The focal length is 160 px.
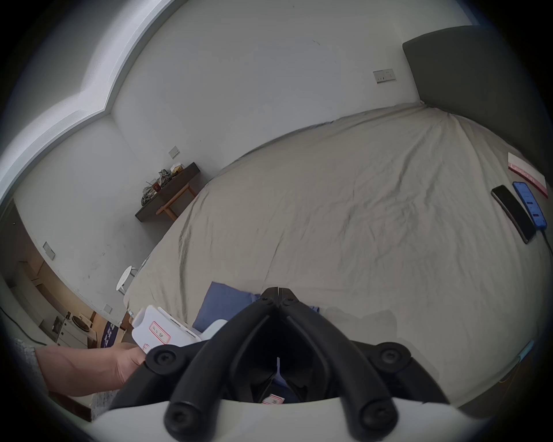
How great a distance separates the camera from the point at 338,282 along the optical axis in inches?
9.50

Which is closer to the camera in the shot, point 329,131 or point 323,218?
point 323,218

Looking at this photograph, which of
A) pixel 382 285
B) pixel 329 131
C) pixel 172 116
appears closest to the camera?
pixel 382 285

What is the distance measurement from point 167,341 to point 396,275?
325 mm

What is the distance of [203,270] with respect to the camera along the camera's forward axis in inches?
17.53

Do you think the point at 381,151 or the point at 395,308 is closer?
the point at 395,308

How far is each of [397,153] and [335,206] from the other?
0.30 m

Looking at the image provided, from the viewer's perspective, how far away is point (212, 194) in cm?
102.3

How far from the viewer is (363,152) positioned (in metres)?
0.50

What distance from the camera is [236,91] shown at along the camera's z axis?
1062mm

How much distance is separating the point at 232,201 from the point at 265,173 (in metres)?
0.21

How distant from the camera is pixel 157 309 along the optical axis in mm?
156

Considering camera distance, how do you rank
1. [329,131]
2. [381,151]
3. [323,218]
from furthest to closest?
[329,131], [381,151], [323,218]

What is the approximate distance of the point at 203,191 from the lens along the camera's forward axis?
124.7 cm

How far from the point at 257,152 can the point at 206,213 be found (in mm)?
802

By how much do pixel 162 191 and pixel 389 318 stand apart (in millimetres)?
1699

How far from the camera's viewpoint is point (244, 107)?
1154 millimetres

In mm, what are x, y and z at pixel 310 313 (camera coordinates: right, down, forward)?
(16, 45, 70)

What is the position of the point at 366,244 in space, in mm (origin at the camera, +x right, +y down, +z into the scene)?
(162, 41, 265)

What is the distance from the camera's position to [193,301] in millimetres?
362

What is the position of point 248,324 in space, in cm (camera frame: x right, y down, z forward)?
(-1.2, 4.5, 6.2)

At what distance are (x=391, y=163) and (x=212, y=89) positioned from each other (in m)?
1.49

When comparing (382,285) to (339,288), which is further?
(339,288)
